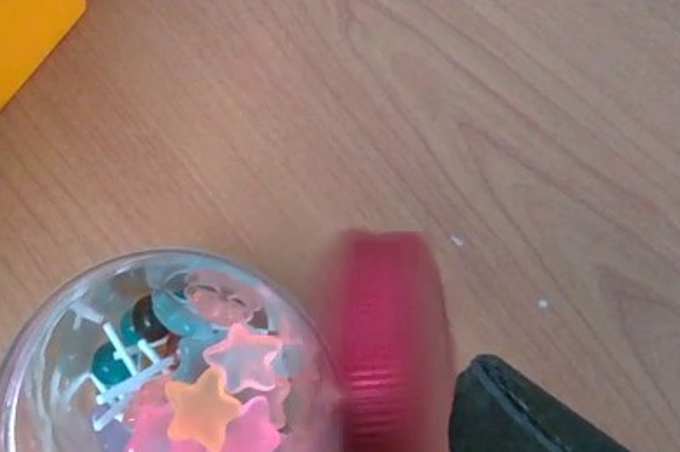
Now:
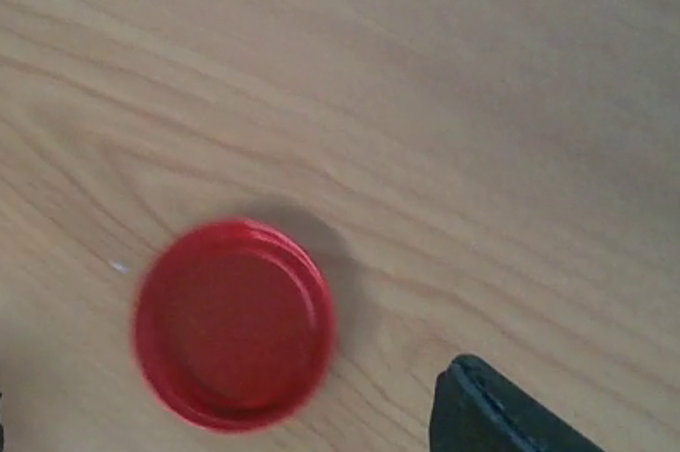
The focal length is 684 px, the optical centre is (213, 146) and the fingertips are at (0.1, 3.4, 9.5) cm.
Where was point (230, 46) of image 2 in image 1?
[602, 70]
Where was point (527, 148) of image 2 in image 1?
out of view
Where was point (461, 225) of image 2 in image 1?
out of view
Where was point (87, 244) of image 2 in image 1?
[429, 208]
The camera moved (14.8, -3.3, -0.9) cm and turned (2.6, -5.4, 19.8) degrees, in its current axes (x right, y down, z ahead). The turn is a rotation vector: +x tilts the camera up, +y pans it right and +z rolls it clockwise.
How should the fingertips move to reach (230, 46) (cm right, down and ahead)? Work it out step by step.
In image 1: (602, 70)
Lens distortion: small
With the camera's turn undone = (602, 70) rotated by (-2.6, 5.4, -19.8) degrees = (640, -47)
Disparity in x = 640 − 230 = 410 px
Pixels from centre = 640 − 213 = 427 px
Depth = (focal length × move right − pixels from centre × move ahead) / disparity = (684 × 14.8 − 427 × (-0.9)) / 410 = (10123.2 − (-384.3)) / 410 = 10507.5 / 410 = 25.6 cm
Right of the camera = (x − centre x) × depth / focal length = (230 − 213) × 25.6 / 684 = 0.6 cm
Down from the camera = (y − centre y) × depth / focal length = (46 − 146) × 25.6 / 684 = -3.7 cm
Offset = (right, down, depth) − fingertips = (0.6, -3.7, 25.6) − (0.1, 3.4, 9.5) = (0.5, -7.1, 16.1) cm
Between the fingers? no
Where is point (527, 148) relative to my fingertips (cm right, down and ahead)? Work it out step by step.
In image 1: out of view, so can't triangulate
Depth by eye ≈ 22.4 cm
Right of the camera = (x − centre x) × depth / focal length = (527 − 213) × 22.4 / 684 = 10.3 cm
Down from the camera = (y − centre y) × depth / focal length = (148 − 146) × 22.4 / 684 = 0.1 cm
Offset = (right, down, depth) − fingertips = (10.3, 0.1, 22.4) − (0.1, 3.4, 9.5) = (10.2, -3.3, 12.9) cm
Between the fingers? no
